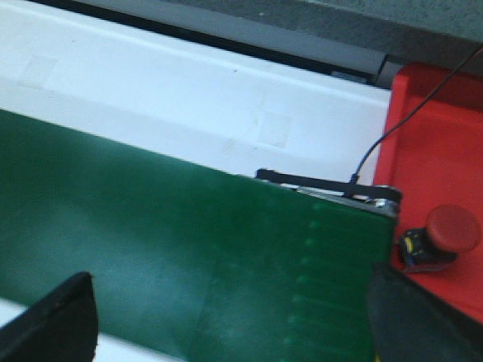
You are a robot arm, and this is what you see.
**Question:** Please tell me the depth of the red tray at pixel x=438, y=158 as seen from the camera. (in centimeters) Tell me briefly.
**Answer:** About 41 centimetres.

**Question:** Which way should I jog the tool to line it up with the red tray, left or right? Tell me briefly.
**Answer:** The red tray? right.

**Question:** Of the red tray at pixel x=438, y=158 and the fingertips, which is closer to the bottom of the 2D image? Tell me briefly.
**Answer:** The fingertips are nearer the bottom of the 2D image than the red tray at pixel x=438, y=158.

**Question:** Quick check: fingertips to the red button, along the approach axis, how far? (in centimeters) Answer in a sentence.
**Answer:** That'd be 17 centimetres.

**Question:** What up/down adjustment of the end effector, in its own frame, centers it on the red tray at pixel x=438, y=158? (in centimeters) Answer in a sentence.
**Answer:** Move the gripper 4 centimetres down.

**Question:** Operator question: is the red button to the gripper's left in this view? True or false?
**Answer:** False

